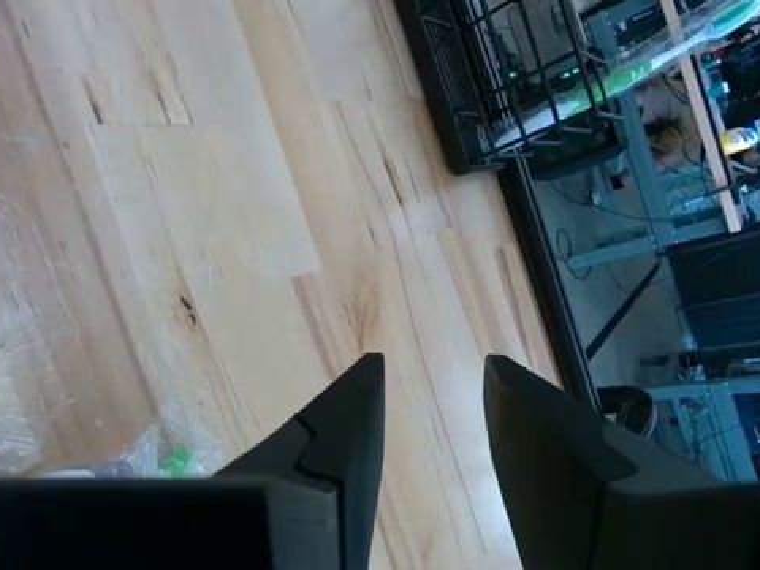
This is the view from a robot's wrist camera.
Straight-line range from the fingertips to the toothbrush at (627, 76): 31 cm.
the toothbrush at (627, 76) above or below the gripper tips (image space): Above.
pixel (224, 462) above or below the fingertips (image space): Below.
